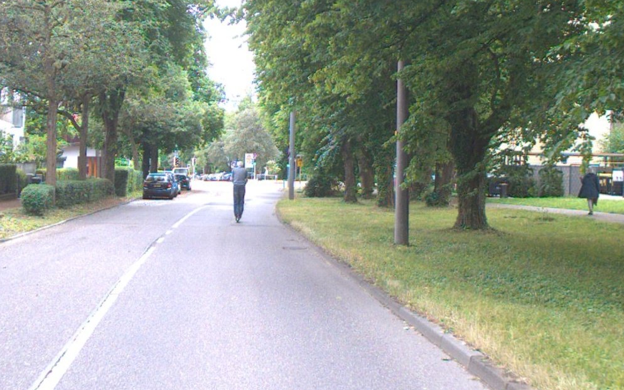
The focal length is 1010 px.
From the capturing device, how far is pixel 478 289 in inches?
508

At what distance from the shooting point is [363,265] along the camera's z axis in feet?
50.1

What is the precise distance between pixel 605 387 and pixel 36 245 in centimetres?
1492

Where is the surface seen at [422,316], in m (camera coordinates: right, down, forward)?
(1.11, 1.17, 10.39)

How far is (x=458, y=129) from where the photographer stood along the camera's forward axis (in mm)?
26666

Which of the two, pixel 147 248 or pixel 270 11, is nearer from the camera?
pixel 147 248

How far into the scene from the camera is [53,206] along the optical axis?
33191 mm

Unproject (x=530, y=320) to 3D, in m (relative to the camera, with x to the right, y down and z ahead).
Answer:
(2.03, 1.12, 9.73)

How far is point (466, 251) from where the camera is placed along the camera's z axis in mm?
19297

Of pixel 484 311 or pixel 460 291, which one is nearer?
pixel 484 311

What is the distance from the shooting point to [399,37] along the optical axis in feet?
61.9

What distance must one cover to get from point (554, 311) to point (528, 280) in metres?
4.14

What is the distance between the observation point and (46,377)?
7.40 meters

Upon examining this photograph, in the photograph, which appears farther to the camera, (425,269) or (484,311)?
(425,269)

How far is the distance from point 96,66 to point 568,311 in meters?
28.9

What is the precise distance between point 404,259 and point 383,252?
1.22 m

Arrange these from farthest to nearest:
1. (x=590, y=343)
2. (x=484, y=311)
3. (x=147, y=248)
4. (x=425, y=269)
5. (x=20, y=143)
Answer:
(x=20, y=143) > (x=147, y=248) > (x=425, y=269) > (x=484, y=311) > (x=590, y=343)

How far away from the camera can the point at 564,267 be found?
645 inches

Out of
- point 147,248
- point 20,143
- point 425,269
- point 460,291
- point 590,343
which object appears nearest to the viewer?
point 590,343

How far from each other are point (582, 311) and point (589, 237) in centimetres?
1543

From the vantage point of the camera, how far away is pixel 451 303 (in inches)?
434

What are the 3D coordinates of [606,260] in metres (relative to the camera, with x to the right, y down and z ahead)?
(5.13, 1.08, 18.23)

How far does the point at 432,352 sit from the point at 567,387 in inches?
94.0
